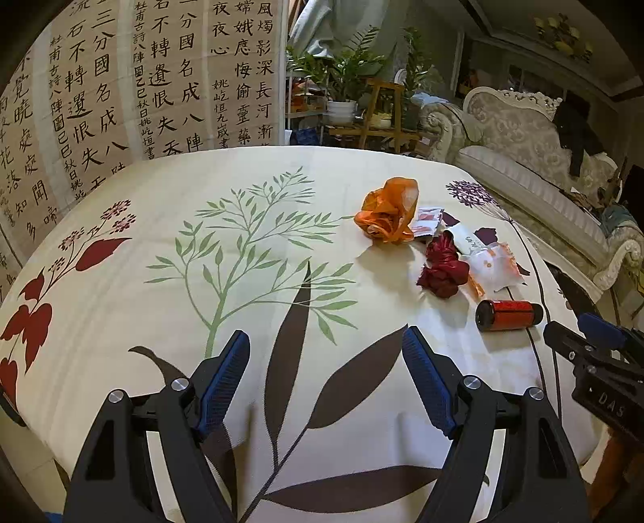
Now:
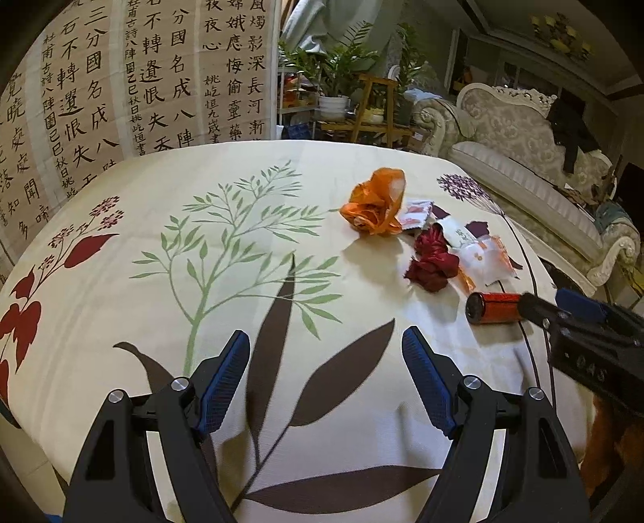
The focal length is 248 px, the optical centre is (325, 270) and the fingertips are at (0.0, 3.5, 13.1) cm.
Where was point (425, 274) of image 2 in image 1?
[437, 281]
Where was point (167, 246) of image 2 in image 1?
[182, 251]
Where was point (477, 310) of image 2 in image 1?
[487, 317]
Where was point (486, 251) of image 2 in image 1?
[495, 258]
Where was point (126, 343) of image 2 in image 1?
[142, 347]
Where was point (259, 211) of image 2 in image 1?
[273, 217]
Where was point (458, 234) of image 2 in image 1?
[468, 241]
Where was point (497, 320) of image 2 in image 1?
[506, 327]
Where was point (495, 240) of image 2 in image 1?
[504, 247]
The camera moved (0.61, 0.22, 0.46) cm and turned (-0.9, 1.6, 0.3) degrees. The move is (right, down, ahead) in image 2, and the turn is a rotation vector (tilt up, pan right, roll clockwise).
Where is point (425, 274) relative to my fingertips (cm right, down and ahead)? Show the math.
Same point in image 1: (437, 281)
Lens distortion: small
With the camera's turn undone = (437, 281) rotated by (0.9, -1.6, -0.3) degrees = (429, 276)
Shift in x = 429 - 425 = 4 px, too small to triangulate
Depth by eye ≈ 17.1 cm
Right of the camera ≈ 7.4 cm
Down from the camera ≈ 0.3 cm
Offset = (right, down, depth) - fingertips = (7.4, 0.3, 17.1) - (0.0, 3.5, 13.1) = (7.4, -3.2, 4.0) cm
Between the fingers? no
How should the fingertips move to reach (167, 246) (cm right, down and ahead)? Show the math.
Same point in image 1: (182, 251)
Lens distortion: too large to triangulate
Depth by eye ≈ 19.1 cm
Right of the camera ≈ -14.3 cm
Down from the camera ≈ -2.2 cm
Offset = (right, down, depth) - fingertips = (-14.3, -2.2, 19.1) - (0.0, 3.5, 13.1) = (-14.3, -5.7, 6.0) cm
Between the fingers? no
